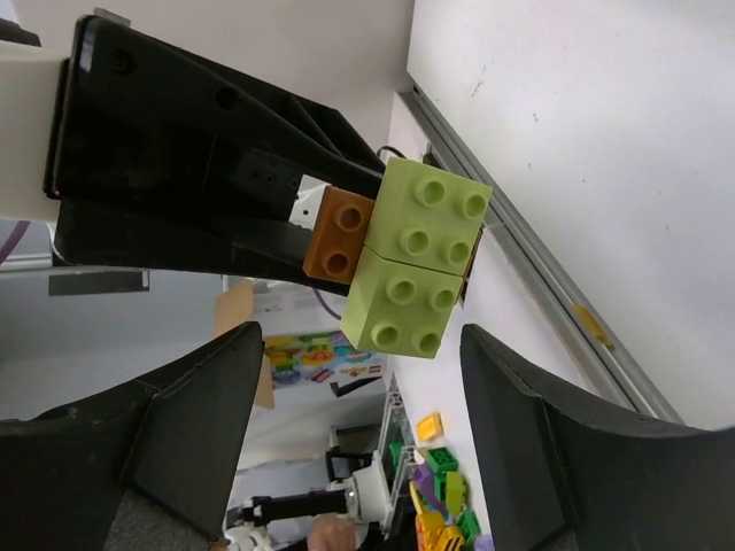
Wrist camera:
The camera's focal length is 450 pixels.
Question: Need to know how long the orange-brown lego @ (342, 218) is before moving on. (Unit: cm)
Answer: 3.1 centimeters.

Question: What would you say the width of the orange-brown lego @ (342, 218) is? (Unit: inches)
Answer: Best guess: 0.7 inches.

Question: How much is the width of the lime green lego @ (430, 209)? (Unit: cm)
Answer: Something like 3.4 centimeters.

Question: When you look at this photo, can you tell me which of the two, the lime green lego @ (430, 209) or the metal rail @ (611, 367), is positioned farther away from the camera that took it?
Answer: The metal rail is further away.

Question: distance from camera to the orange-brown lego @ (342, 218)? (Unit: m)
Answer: I'd say 0.151 meters.

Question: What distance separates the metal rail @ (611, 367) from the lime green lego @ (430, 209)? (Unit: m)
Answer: Best guess: 0.248 meters.

